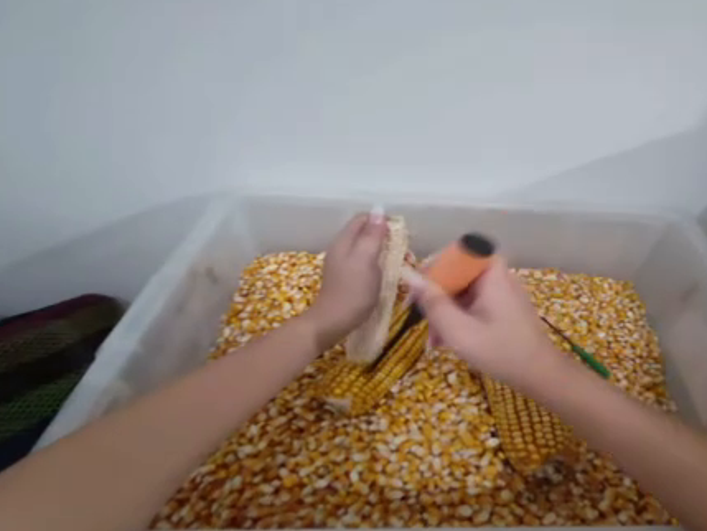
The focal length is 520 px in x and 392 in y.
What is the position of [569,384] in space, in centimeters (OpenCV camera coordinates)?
(12.5, 9.0, 29.5)

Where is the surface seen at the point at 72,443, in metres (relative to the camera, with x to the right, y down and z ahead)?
(-0.125, 0.106, 0.305)

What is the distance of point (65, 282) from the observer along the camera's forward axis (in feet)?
2.397

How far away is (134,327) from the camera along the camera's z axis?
43.3 cm

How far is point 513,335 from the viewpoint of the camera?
0.996 feet

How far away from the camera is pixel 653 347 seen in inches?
21.17

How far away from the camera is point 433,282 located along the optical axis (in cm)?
32.5

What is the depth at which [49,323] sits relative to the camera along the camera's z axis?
2.289 ft

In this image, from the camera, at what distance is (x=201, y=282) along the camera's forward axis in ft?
1.682

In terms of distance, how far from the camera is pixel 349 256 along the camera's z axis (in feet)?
1.358

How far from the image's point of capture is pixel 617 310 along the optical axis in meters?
0.568

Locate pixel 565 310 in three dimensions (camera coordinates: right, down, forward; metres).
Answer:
(0.238, 0.067, 0.562)
